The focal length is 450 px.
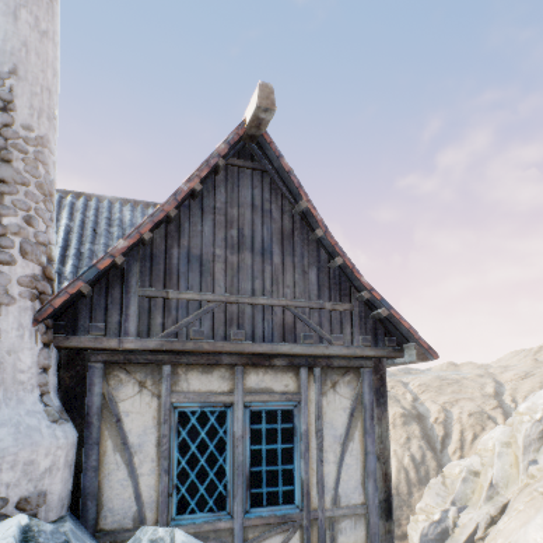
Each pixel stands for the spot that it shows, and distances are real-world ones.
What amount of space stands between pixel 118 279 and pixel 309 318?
237cm

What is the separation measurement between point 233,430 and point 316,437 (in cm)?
110

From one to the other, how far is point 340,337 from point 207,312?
1.76 meters

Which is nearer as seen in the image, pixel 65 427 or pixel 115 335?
pixel 65 427

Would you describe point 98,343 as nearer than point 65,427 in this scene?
No

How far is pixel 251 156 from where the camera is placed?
20.1 feet

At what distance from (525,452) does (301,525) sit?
1145 inches

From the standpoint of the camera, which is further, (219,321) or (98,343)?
(219,321)

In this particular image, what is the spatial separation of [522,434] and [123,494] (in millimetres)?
31789

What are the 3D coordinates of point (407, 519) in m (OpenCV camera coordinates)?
(9.28, 16.91, 28.16)

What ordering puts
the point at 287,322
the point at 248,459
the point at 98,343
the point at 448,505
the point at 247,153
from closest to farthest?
the point at 98,343 < the point at 248,459 < the point at 287,322 < the point at 247,153 < the point at 448,505

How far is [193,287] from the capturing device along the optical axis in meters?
5.37

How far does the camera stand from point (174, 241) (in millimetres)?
5452

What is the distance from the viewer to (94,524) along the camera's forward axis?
14.4 feet

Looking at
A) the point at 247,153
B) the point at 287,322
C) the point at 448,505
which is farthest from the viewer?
the point at 448,505

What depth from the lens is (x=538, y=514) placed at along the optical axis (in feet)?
74.5

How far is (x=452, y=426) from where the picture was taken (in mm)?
39172

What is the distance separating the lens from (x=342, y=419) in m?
5.67

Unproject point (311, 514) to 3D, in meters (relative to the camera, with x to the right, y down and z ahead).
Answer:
(0.49, 3.00, 5.15)

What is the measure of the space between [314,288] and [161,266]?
1951mm

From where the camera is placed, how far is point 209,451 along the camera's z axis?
5.02 m

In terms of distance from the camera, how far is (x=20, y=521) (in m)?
2.97

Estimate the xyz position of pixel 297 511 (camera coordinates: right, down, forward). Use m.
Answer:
(0.32, 2.95, 5.13)
